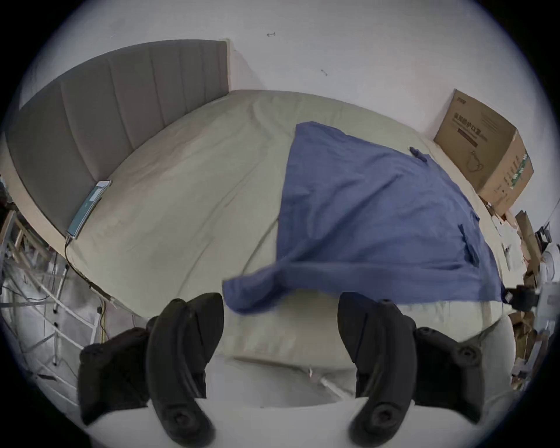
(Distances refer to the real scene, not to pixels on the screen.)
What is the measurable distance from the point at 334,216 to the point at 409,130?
99.3 cm

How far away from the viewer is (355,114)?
2.020 feet

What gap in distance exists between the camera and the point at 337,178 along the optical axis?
0.913 ft

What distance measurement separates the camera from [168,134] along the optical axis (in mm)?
391

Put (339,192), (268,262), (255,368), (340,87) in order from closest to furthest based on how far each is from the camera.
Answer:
(255,368)
(268,262)
(339,192)
(340,87)

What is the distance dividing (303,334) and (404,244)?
19.5 cm

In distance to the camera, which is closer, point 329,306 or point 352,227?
point 329,306

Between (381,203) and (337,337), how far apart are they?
23.0 centimetres

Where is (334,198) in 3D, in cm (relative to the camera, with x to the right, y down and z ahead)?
(8.4, -4.1, 24.7)

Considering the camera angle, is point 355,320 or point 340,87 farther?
point 340,87

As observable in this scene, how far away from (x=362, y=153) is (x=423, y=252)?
0.897 ft

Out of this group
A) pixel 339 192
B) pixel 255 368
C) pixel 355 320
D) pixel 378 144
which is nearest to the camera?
pixel 355 320

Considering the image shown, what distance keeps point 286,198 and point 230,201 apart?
0.084m

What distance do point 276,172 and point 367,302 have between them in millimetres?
250

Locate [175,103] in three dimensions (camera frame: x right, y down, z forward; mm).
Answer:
(-398, -464, 436)

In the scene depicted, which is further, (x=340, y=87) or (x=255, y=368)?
(x=340, y=87)

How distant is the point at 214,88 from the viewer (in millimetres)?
629

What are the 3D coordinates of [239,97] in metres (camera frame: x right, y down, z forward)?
(-0.202, -0.628, 0.647)

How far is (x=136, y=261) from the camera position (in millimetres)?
166

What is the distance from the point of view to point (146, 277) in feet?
0.515

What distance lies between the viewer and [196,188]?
0.249 m

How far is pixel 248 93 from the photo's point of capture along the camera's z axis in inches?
28.42

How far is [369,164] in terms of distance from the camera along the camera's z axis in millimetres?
333
